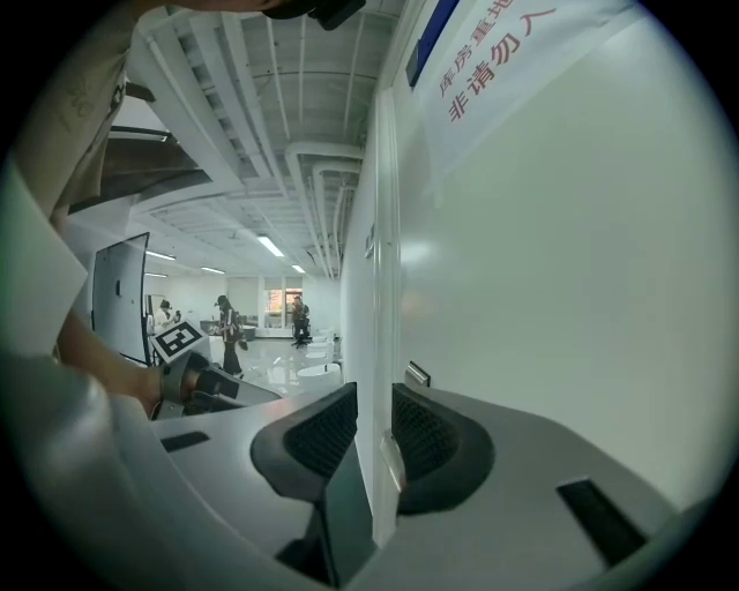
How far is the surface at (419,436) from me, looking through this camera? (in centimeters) Roughly 7.8 cm from the viewpoint.
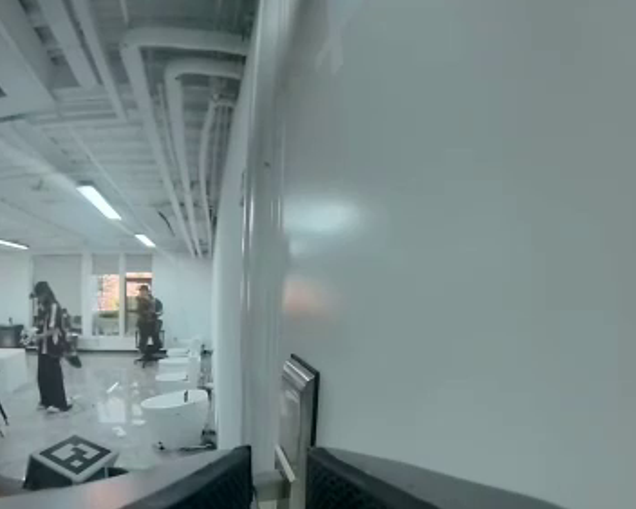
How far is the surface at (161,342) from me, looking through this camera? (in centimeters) Roughly 353.5 cm from the viewpoint.
